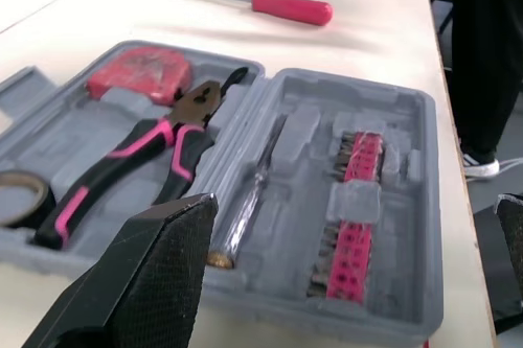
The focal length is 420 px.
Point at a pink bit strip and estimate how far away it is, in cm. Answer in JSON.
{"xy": [349, 264], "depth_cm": 19.4}
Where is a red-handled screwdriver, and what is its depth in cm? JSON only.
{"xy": [288, 5], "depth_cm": 42.4}
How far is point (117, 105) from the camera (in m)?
0.271
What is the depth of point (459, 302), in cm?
20.2
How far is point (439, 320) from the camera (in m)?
0.177
